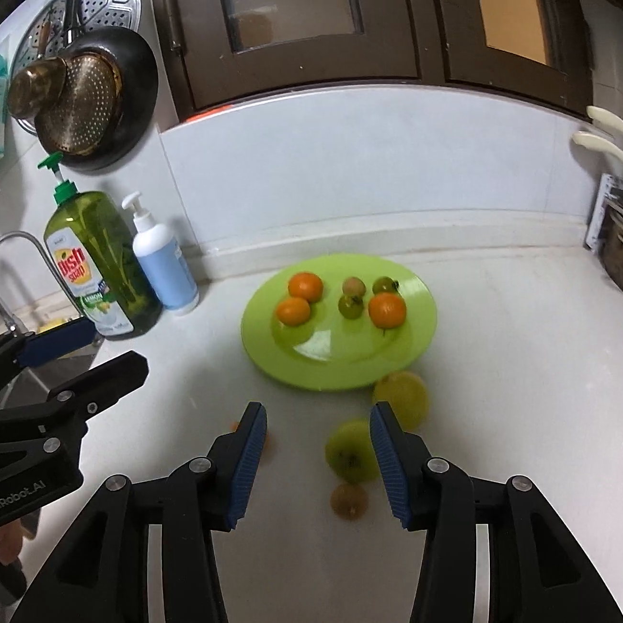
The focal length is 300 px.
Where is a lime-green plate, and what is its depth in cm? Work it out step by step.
Position in the image: (331, 353)
Opposite edges: (241, 322), (436, 322)
Apparent span = 436 - 241 = 195 px
Physical span ≈ 21.9 cm
Distance from the camera = focal length * physical span / apparent span = 300 * 21.9 / 195 = 33.7 cm
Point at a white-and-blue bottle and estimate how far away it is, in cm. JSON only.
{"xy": [155, 245], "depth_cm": 32.2}
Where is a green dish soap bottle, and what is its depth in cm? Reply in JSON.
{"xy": [88, 241], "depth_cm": 27.2}
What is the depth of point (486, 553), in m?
0.147
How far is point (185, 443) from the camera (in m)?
0.256
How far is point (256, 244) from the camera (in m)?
0.428
